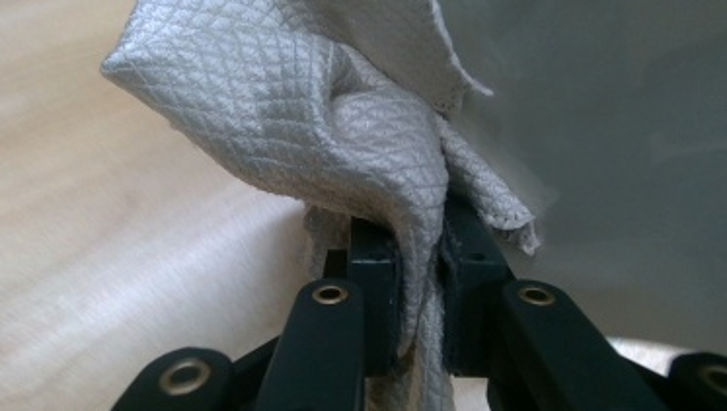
Question: i need the depth for point (492,343)
Answer: 7.4 cm

Question: i need the depth for point (480,263)
Answer: 7.4 cm

Question: i need the depth for point (476,394)
Answer: 13.1 cm

Question: i need the depth for point (410,355)
Answer: 8.2 cm

Question: i need the depth for point (412,197)
Answer: 7.7 cm

Question: i need the depth for point (102,386)
Answer: 12.9 cm

Question: In the actual world, point (102,386) is how far from point (412,197)?
Answer: 11.7 cm

